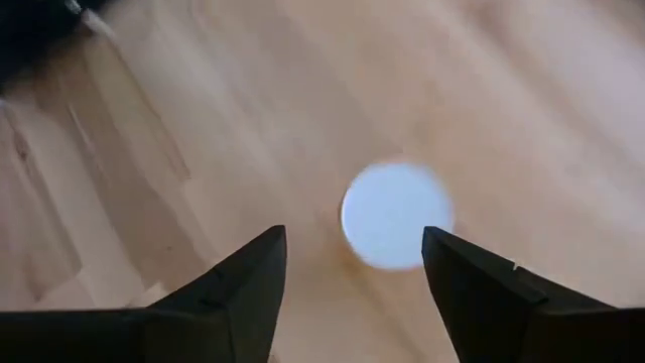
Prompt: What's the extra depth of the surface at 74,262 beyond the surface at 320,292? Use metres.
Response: By about 0.033 meters.

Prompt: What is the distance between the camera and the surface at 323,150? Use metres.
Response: Close to 0.214 meters.

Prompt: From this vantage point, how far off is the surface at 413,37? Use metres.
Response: It's 0.219 meters away.

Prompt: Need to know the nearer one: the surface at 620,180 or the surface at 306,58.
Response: The surface at 620,180.

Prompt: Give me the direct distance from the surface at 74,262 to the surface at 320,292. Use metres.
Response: About 0.179 meters apart.

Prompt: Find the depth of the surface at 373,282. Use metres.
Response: It's about 0.193 meters away.

